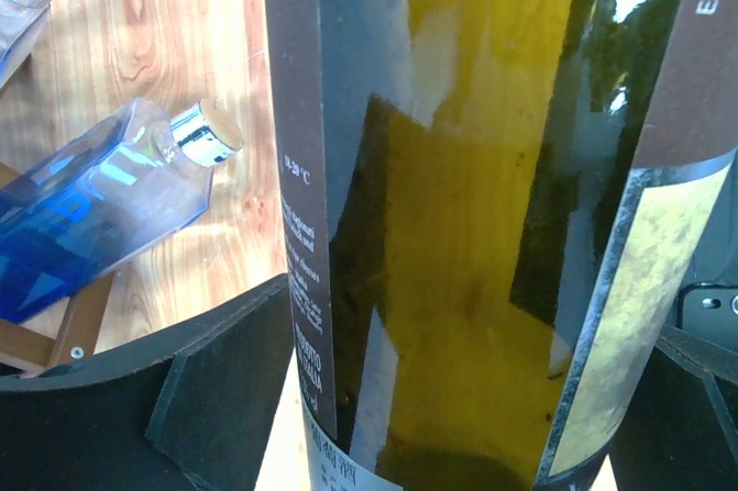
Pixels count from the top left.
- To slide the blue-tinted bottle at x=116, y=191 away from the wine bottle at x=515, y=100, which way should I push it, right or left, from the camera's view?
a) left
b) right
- a)
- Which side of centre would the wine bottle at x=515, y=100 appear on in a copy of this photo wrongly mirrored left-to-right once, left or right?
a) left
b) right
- a)
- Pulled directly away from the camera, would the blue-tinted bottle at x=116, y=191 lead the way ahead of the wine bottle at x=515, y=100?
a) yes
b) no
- a)
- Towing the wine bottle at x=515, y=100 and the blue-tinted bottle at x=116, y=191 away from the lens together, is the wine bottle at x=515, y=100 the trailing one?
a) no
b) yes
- b)
